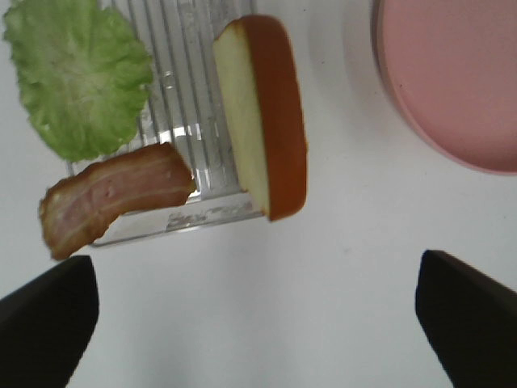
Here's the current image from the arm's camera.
pos of the lettuce relative to cam, x right, y down, z forward, in millimeters
[-117, -75, 272]
Give three numbers, x, y, z, in millimeters: the position of the bread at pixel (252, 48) relative to the camera, with axes x right, y down, z forward.
[-2, -56, 175]
